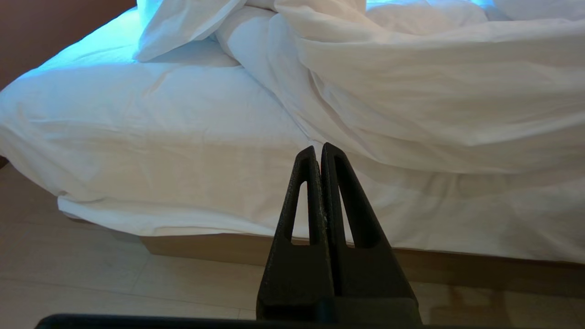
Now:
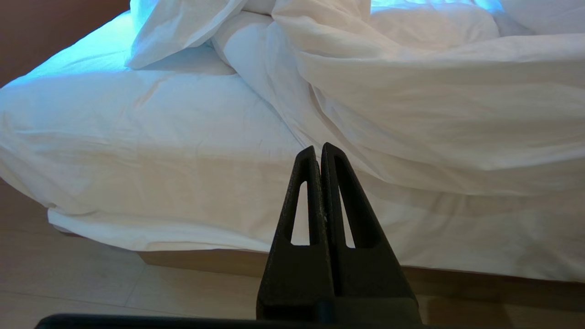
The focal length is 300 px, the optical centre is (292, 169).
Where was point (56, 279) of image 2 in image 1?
[63, 268]
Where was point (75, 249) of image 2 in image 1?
[81, 240]
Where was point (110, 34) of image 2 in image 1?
[116, 30]
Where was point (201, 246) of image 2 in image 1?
[206, 230]
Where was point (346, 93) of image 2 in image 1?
[343, 76]
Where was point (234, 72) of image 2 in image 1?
[237, 64]
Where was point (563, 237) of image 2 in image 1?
[547, 216]
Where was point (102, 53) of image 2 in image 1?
[109, 47]
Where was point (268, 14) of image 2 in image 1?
[270, 9]
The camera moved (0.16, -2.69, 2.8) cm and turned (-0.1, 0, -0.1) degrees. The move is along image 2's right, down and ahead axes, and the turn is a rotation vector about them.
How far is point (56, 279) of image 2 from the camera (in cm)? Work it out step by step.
Match in image 1: (63, 268)
Lens distortion: small
Without the rotation = (63, 268) rotated by (0.1, 0, 0.1) degrees = (63, 267)
Shift in y = 267 − 279 = -12 px
Pixels from centre = 267 − 169 = 98 px
Depth = (focal length × move down − pixels from centre × move ahead) ÷ shift = (300 × (-2.69) − 98 × 2.8) ÷ (-12) = (-807 − 274.4) ÷ (-12) = -1081.4 ÷ (-12) = 90.1 cm
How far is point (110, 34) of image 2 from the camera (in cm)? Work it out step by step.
Match in image 1: (116, 30)
Lens distortion: small
Without the rotation = (116, 30) rotated by (0.1, 0, 0.1) degrees = (116, 29)
Shift in x = 116 − 110 = 6 px, too small to triangulate
Depth ≈ 78.3 cm
